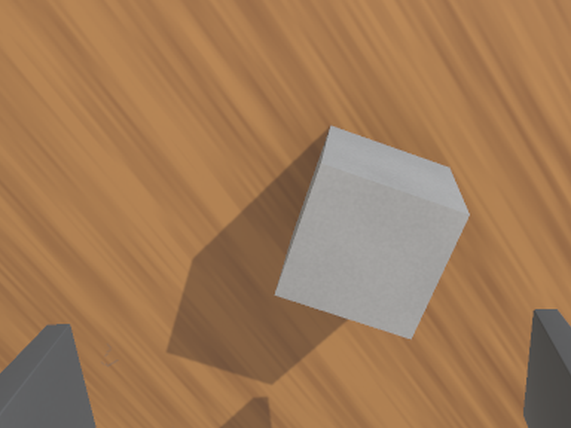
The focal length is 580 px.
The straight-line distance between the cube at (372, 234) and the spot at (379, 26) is 5 cm.
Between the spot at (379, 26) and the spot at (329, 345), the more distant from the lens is the spot at (329, 345).
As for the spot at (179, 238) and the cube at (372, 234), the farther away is the spot at (179, 238).
